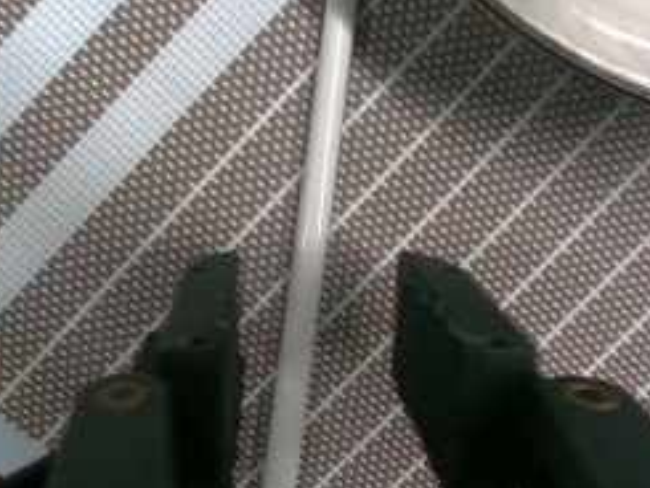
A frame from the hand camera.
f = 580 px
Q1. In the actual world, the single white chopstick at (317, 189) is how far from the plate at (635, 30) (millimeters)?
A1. 63 millimeters

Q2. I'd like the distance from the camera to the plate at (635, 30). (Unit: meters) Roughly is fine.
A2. 0.11 meters

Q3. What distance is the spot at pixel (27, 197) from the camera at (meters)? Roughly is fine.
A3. 0.11 meters

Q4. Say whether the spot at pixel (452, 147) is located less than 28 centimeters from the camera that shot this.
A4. yes

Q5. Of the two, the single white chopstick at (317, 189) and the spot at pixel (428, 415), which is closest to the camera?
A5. the spot at pixel (428, 415)

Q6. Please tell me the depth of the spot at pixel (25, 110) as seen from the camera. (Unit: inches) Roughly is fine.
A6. 4 inches

